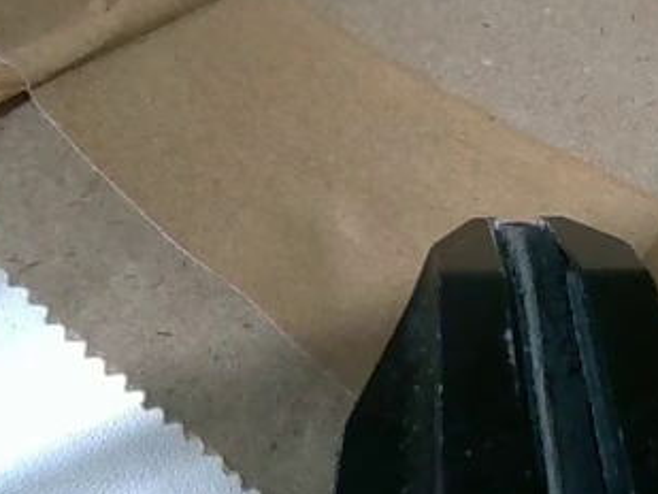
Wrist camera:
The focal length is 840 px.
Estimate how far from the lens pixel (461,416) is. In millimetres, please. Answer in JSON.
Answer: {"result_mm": 64}
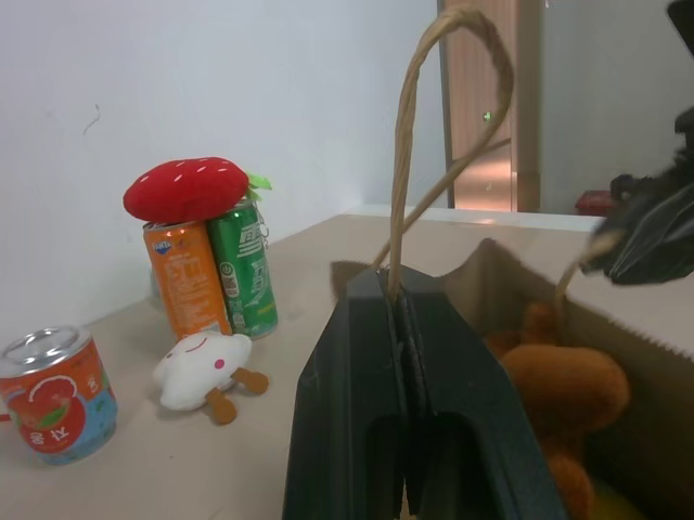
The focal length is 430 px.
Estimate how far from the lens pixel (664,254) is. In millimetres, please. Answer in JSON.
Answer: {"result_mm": 148}
